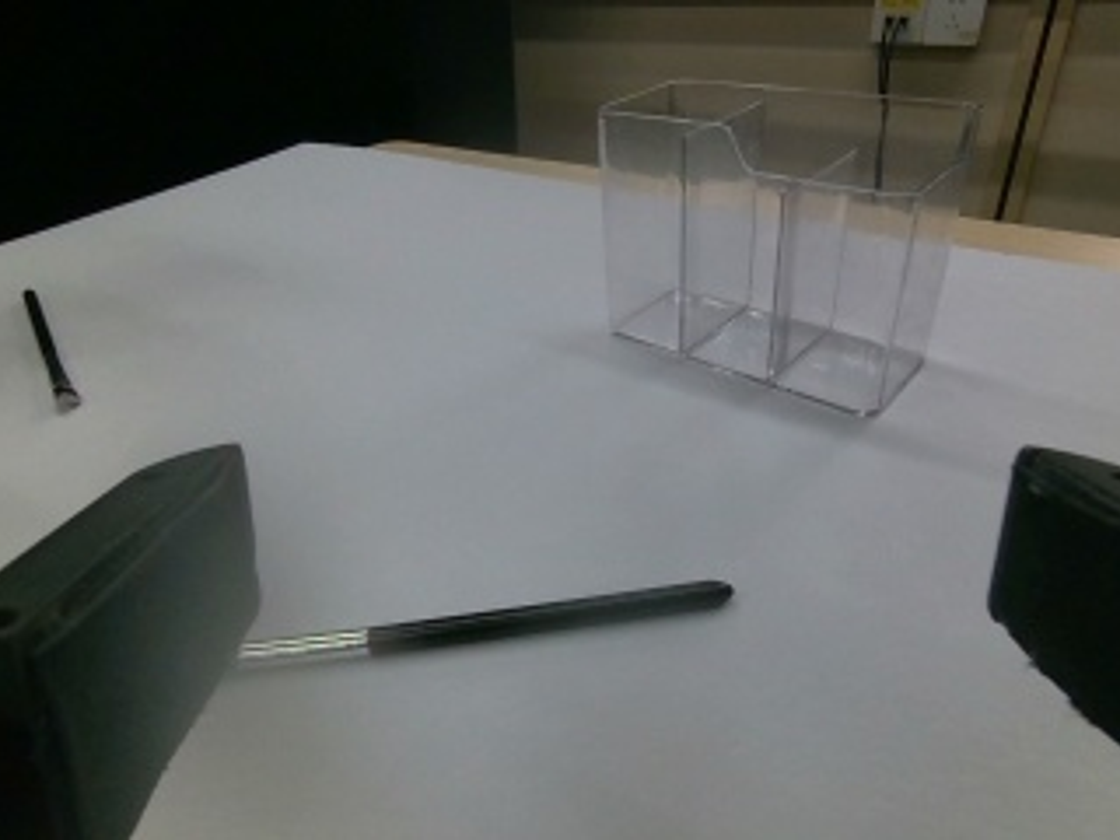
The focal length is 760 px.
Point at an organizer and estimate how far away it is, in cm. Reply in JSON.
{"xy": [782, 187], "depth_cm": 26.0}
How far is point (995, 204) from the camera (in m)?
1.370
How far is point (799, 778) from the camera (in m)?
0.172
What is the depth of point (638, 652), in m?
0.204
